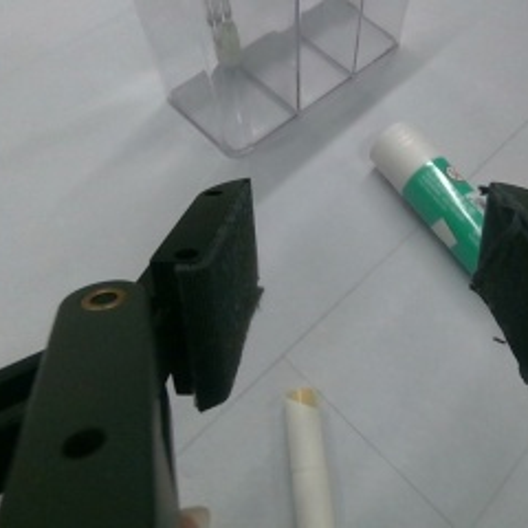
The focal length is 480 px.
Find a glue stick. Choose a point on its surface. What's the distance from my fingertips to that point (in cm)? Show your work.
Where the fingertips would meet: at (357, 243), depth ≈ 10.8 cm
Glue stick: at (430, 196), depth ≈ 20.5 cm
Forward = object depth − fingertip depth = 20.5 − 10.8 = 9.7 cm
Right of the fingertips ≈ 3.5 cm
Down from the fingertips ≈ -2.4 cm
Straight-line distance = √(forward² + right² + down²) = √(9.7² + 3.5² + (-2.4)²) = 10.6 cm
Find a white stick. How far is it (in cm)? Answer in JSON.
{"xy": [309, 463], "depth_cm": 16.6}
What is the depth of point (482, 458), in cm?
17.7
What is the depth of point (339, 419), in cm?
18.1
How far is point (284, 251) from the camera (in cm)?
21.2
